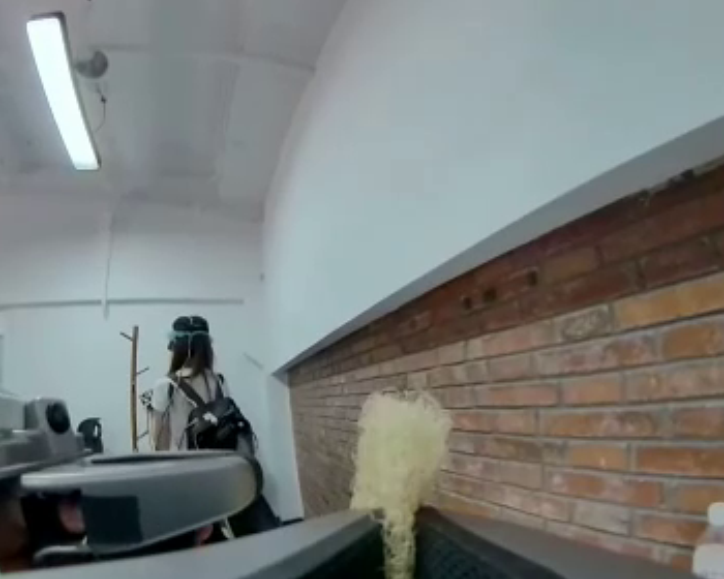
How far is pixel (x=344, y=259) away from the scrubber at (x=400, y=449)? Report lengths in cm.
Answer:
103.4
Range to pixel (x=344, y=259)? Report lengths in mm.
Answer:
1109
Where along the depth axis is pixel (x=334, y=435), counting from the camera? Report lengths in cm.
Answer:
154.7
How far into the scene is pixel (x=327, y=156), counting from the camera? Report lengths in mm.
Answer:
1387
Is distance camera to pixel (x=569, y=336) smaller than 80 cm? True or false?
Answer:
True.
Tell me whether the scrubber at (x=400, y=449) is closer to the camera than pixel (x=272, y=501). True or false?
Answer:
True.
